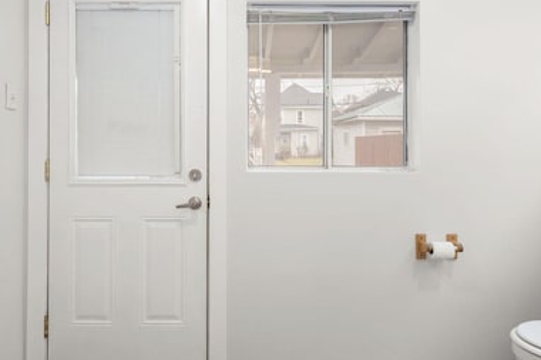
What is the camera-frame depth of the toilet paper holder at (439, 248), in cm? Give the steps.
Edge pixels: (414, 246), (463, 246)
Actual span parallel to the image plane ~ 24.7 cm
Span in pixels = 463 - 414 = 49 px
Focal length ~ 460 px
Depth = focal length * actual span / span in pixels = 460 * 24.7 / 49 = 231.9 cm
